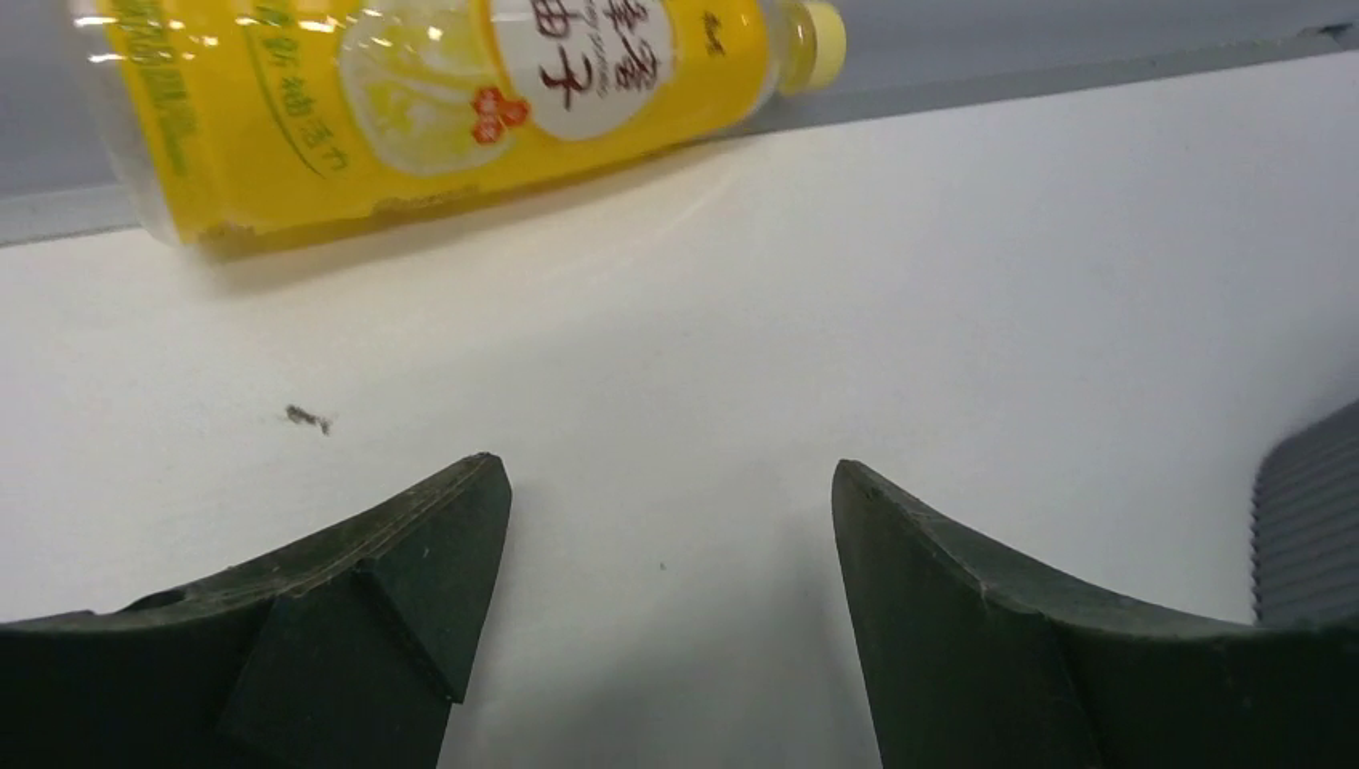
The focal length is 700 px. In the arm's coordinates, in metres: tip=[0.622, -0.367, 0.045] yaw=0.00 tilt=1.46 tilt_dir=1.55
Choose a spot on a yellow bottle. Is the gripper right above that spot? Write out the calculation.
Yellow bottle: pixel (298, 112)
Going straight down, the gripper lands at: (650, 514)
Offset right in the picture ≈ -0.087 m
Offset up in the picture ≈ 0.064 m
Picture right, in the arm's axes = (cos(yaw), sin(yaw)) = (cos(0.00), sin(0.00)) = (1.000, 0.000)
Picture up, in the arm's axes = (-sin(yaw), cos(yaw)) = (0.000, 1.000)
Move = offset right × picture right + offset up × picture up = -0.087 × (1.000, 0.000) + 0.064 × (0.000, 1.000) = (-0.087, 0.064) m
Goal = tip + move = (0.622, -0.367) + (-0.087, 0.064) = (0.535, -0.303) m
Length of the move = √((-0.087)² + 0.064²) = 0.108 m
Lined up (within 0.02 m)? 0.108 ≥ 0.02, so no
